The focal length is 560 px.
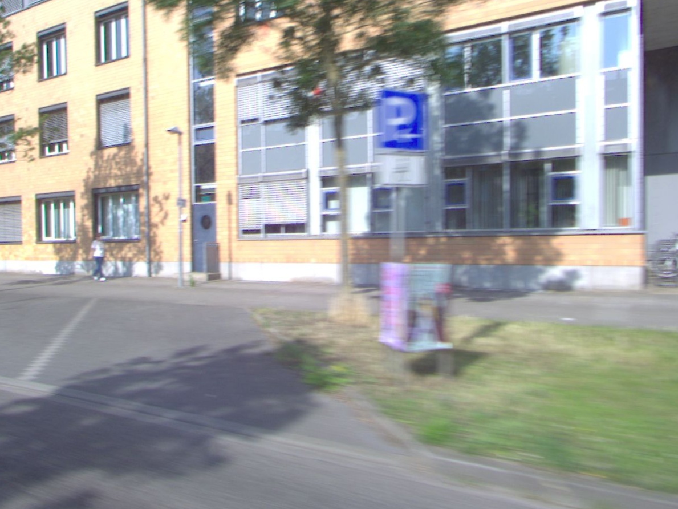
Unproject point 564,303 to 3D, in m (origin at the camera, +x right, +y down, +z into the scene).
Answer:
(4.61, 0.96, 11.92)

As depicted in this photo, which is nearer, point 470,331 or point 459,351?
point 459,351

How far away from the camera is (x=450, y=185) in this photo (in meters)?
15.1

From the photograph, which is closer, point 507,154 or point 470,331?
point 470,331

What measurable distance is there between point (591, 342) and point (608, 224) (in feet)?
21.6

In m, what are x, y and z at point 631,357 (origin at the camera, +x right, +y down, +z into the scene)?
(3.48, 1.18, 7.02)

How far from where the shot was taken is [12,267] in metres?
24.4

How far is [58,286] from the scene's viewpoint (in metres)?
17.3

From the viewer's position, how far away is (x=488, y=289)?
14.6 m

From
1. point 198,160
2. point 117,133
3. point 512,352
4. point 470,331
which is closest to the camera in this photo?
point 512,352

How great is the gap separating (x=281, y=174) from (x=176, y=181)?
4496mm

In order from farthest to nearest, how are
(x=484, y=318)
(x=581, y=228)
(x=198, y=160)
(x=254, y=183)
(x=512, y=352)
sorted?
(x=198, y=160), (x=254, y=183), (x=581, y=228), (x=484, y=318), (x=512, y=352)

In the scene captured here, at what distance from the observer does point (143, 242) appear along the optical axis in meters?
20.4

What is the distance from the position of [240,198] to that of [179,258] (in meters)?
3.37

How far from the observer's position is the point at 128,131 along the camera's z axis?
20.9m

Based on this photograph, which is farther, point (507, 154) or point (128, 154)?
point (128, 154)

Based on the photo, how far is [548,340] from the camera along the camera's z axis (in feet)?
26.5

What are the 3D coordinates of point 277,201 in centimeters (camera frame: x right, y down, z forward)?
(-195, -161, 1758)

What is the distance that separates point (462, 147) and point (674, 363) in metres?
9.08

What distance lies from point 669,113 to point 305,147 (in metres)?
10.6

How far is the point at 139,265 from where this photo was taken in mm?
20566

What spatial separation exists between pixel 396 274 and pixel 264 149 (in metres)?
5.91

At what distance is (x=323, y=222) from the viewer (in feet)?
55.7
